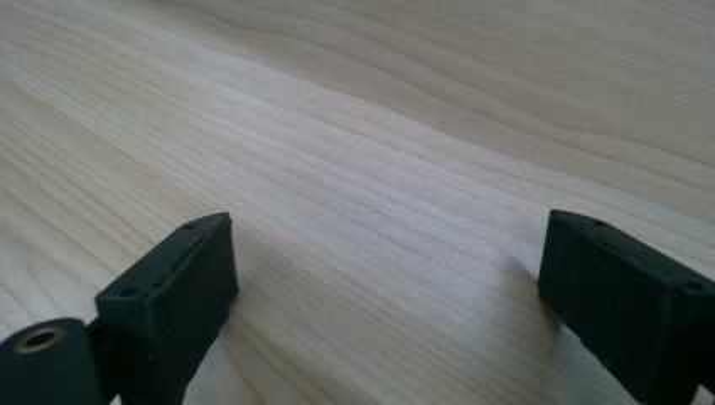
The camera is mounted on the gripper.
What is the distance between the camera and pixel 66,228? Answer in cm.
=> around 10.9 centimeters
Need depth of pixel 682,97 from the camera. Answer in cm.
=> around 13.7 centimeters
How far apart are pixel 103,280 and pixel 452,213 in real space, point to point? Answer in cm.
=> around 10.2 centimeters
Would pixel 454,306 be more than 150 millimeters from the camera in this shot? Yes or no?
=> no
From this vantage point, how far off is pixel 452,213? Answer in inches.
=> around 4.5 inches
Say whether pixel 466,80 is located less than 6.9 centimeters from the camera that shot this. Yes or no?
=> no
